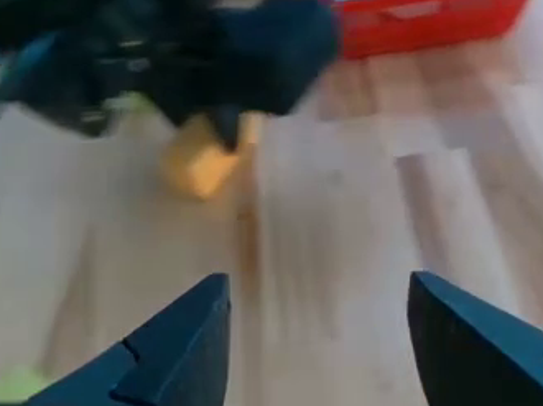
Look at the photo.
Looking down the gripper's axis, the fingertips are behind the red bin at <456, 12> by 29.7 cm.
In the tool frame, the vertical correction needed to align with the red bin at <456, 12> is 5.1 cm up.
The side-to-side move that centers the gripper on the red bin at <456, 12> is 11.4 cm to the right.
